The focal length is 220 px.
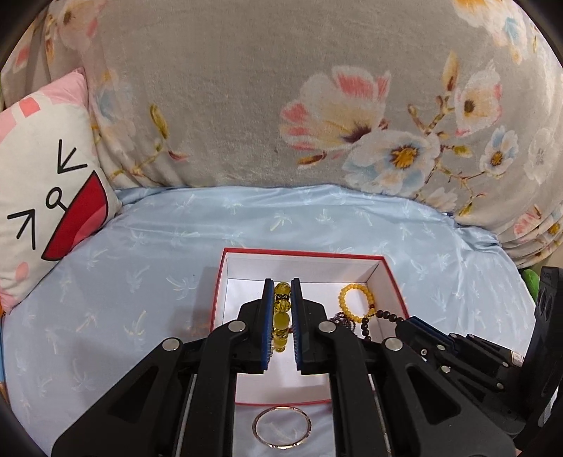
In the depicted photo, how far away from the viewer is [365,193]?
0.475 metres

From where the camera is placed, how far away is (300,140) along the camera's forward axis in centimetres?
36.5

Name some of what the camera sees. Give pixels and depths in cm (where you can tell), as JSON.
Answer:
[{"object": "grey floral blanket", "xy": [316, 105], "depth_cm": 30.9}, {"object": "red box", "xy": [220, 277], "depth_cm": 23.6}, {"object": "light blue sheet", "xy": [140, 253], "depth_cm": 29.8}, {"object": "yellow bead bracelet", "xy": [281, 318]}, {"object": "thin gold bangle", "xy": [283, 426]}, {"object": "cat-face pillow", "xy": [46, 196]}]

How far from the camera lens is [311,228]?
1.257 feet

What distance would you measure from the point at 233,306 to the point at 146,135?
0.345 meters

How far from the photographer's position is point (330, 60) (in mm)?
245

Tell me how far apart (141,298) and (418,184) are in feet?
1.984

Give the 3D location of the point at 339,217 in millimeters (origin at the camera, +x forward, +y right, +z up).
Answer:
(408, 112, 20)

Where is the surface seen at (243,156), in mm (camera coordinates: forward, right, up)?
(389, -72, 135)

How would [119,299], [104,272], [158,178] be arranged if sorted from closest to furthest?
[119,299], [104,272], [158,178]

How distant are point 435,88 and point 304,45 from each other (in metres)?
0.240

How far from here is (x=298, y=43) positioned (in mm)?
225

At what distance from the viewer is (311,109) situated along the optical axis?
31.5 centimetres

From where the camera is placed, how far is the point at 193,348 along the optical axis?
0.216 ft

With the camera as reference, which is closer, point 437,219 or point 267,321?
point 267,321

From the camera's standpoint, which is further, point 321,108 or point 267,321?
point 321,108

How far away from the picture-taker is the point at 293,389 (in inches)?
7.77

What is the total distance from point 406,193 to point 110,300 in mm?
640
